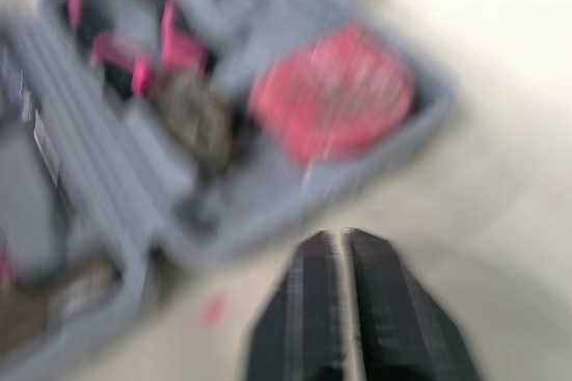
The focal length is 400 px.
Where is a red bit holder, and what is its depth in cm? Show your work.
Location: (338, 93)
Edge pixels: (279, 142), (389, 53)
Span in the image = √((389 - 279)² + (142 - 53)²) = 141 px
Physical span ≈ 5.7 cm
Distance from the camera = focal length × physical span / span in the image = 400 × 5.7 / 141 = 16.2 cm
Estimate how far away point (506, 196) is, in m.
0.149
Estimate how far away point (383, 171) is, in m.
0.154
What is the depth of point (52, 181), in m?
0.160
